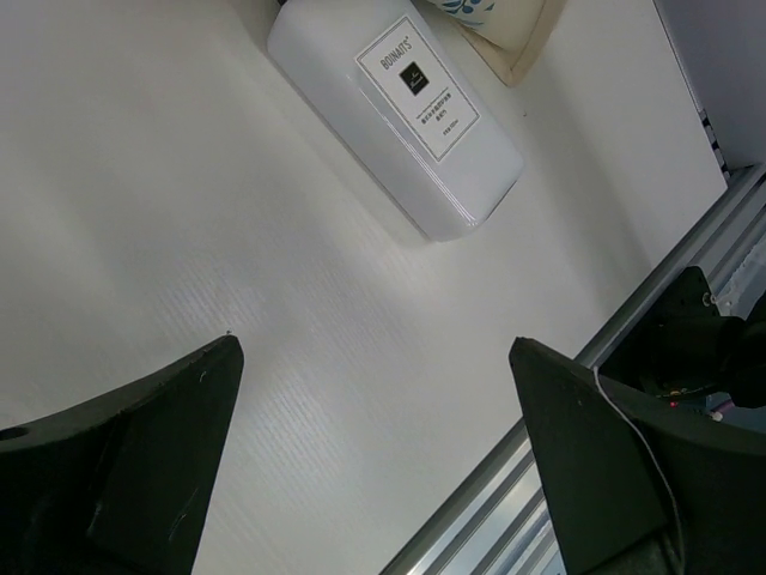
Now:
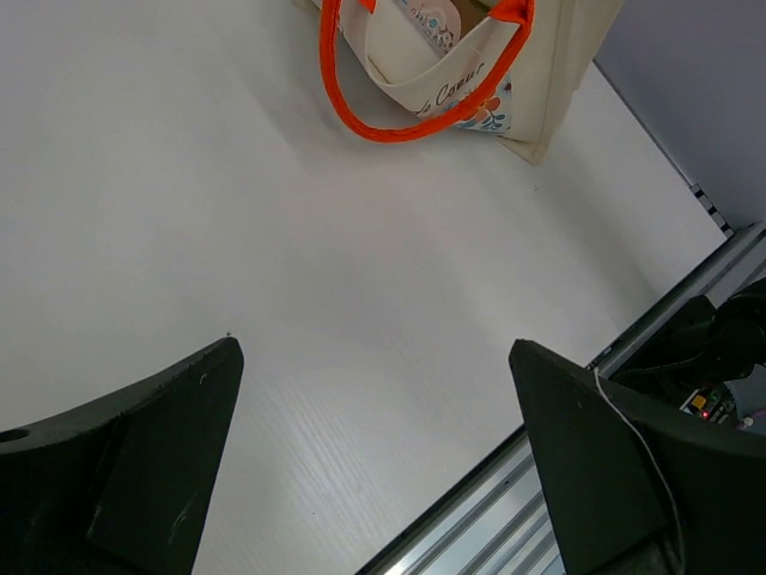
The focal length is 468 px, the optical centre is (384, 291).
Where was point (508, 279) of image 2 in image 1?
[477, 258]
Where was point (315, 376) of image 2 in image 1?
hidden
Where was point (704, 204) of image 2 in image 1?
[709, 136]
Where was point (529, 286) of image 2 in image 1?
[504, 267]
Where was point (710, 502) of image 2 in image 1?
on the gripper
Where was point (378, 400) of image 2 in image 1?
[283, 466]
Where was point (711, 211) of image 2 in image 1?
[714, 146]
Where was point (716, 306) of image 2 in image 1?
[706, 276]
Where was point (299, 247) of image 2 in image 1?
[143, 219]
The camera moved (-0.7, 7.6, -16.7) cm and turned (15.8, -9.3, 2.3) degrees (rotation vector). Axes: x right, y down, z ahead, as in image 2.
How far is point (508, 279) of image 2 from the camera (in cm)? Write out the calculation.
Same point in image 1: (477, 258)
Lens distortion: small
Corrected for the turn = (477, 258) rotated by (-15.8, 9.3, -2.3) degrees = (563, 385)
Shift in y = 385 - 279 = 106 px
Pixels from centre = 385 - 291 = 94 px
Depth = (focal length · move down - pixels from centre · move ahead) / shift = (468 · 7.6 - 94 · (-16.7)) / 106 = (3556.8 - (-1569.8)) / 106 = 5126.6 / 106 = 48.4 cm
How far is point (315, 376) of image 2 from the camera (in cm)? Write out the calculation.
Same point in image 1: hidden, so can't triangulate
Estimated depth ≈ 38.6 cm
